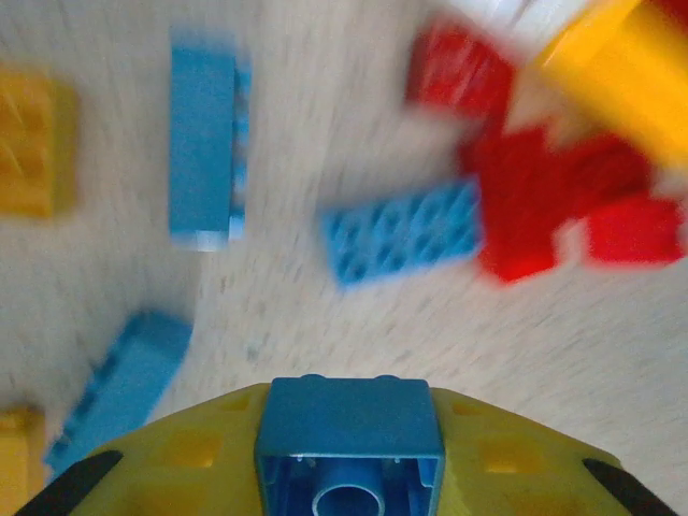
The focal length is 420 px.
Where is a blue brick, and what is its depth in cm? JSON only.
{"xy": [402, 235], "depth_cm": 16.7}
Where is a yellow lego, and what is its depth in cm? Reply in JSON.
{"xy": [37, 104], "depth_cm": 13.1}
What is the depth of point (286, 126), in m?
0.168
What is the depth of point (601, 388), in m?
0.236
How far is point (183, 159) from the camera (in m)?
0.134
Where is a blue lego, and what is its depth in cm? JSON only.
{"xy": [347, 446], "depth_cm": 6.8}
